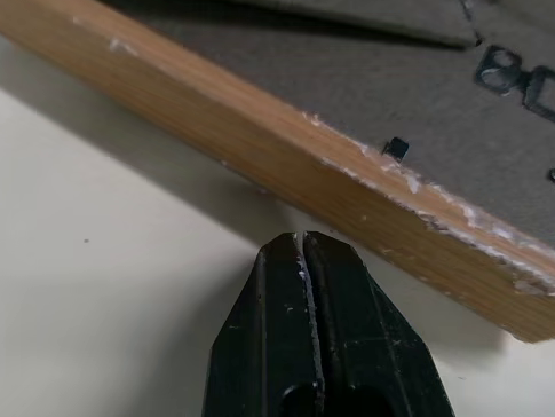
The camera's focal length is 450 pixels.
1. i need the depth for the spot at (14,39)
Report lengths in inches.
Roughly 4in.
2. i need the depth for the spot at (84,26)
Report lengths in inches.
Roughly 4in.
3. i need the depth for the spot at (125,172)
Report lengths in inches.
Roughly 5in.
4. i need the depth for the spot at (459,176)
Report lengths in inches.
Roughly 4in.
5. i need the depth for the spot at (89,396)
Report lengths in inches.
Roughly 3in.
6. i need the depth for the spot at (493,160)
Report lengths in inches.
Roughly 4in.
